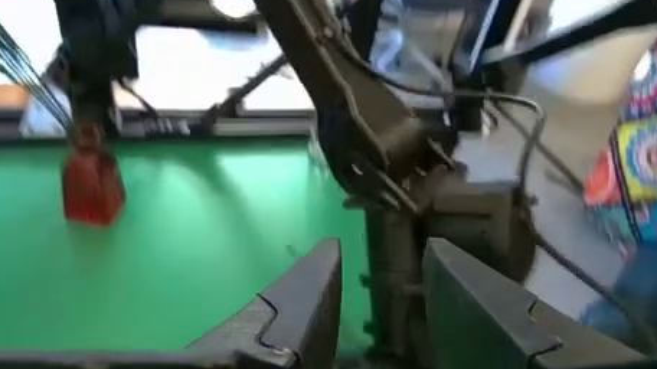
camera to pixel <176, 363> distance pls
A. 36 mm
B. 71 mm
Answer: A
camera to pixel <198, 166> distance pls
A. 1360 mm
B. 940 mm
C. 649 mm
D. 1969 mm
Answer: C
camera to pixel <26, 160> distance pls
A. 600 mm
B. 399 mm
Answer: A
